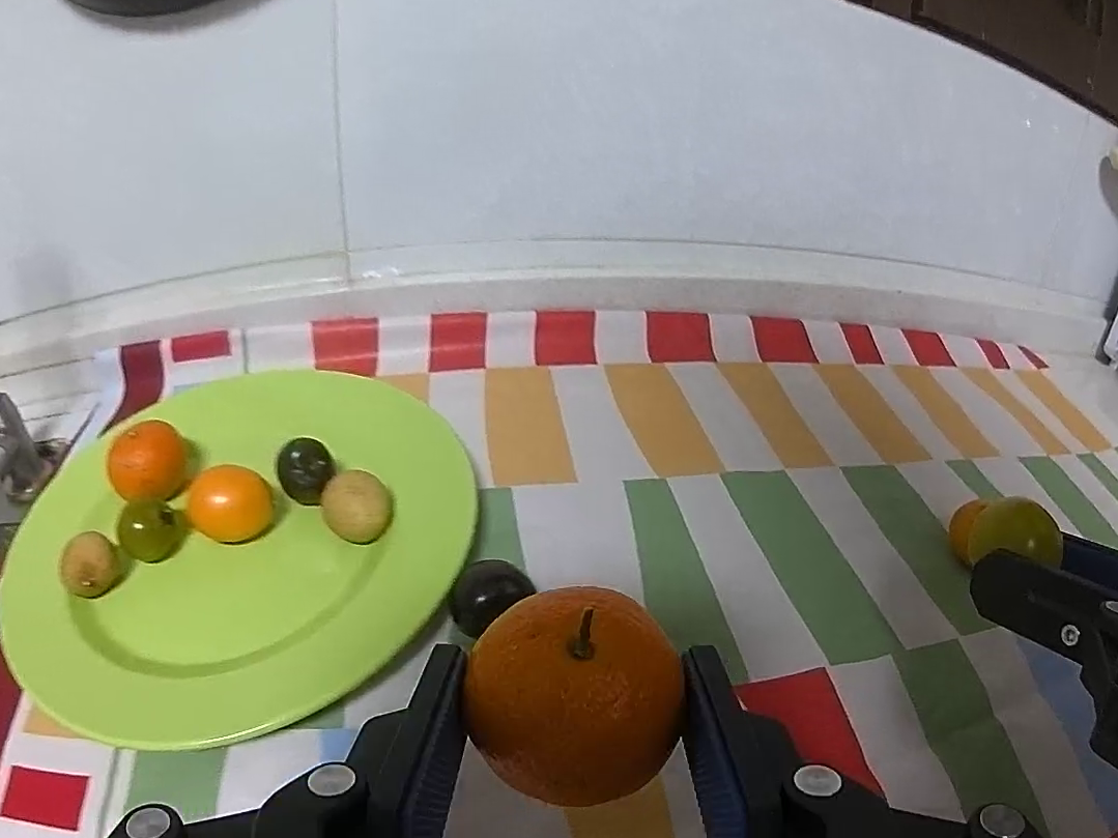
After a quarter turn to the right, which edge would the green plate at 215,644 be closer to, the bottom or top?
top
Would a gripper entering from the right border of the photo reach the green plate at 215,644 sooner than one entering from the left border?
no
